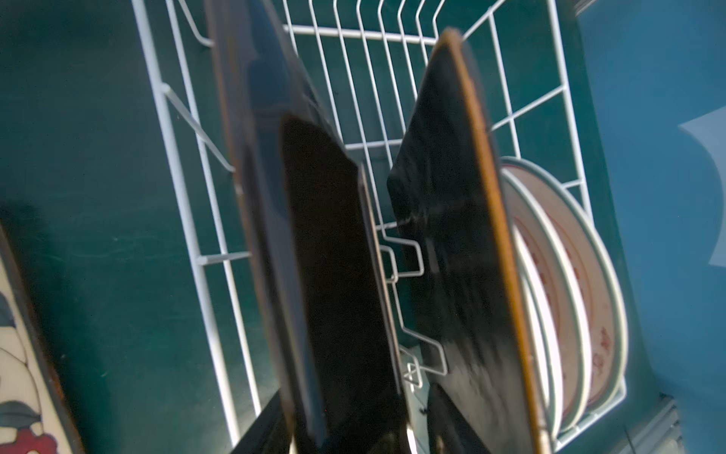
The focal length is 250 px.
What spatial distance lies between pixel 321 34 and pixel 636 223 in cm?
60.8

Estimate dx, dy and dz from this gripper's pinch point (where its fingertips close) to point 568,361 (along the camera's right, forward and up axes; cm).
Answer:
(10.2, 2.7, 0.2)

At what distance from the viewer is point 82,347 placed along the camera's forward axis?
0.194 meters

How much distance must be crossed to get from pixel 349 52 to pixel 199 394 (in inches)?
13.56

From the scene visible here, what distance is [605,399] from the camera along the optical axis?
0.134m

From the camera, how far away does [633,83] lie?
0.428 meters

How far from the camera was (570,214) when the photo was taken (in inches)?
5.68

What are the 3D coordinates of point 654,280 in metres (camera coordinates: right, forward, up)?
(0.546, 0.465, -0.045)

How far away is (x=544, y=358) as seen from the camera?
11.0cm

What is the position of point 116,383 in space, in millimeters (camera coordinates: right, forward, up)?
(-190, 200, -95)

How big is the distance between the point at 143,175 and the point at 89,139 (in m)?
0.042

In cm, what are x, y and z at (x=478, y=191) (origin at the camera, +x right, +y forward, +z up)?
(3.5, 7.3, 1.6)

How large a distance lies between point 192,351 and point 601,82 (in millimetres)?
729

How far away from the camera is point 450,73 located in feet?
0.237

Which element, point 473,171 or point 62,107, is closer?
point 473,171

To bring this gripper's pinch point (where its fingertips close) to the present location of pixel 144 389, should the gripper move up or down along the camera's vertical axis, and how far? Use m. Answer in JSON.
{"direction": "down", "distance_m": 0.052}

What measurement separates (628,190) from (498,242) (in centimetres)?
61.6

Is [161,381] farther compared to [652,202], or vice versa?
[652,202]

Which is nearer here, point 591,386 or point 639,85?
point 591,386

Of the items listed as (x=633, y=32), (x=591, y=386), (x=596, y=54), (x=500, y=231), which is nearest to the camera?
(x=500, y=231)

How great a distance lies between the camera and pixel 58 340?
189mm

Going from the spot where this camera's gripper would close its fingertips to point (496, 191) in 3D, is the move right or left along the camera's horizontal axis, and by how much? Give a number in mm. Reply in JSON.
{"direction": "right", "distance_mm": 37}

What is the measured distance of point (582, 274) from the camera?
0.440 ft

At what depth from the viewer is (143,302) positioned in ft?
0.683

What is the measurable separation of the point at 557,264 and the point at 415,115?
0.098m

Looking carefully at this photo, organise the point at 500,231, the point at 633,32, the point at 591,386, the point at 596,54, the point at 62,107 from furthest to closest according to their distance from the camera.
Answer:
1. the point at 596,54
2. the point at 633,32
3. the point at 62,107
4. the point at 591,386
5. the point at 500,231

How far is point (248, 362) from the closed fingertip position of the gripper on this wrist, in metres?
0.176
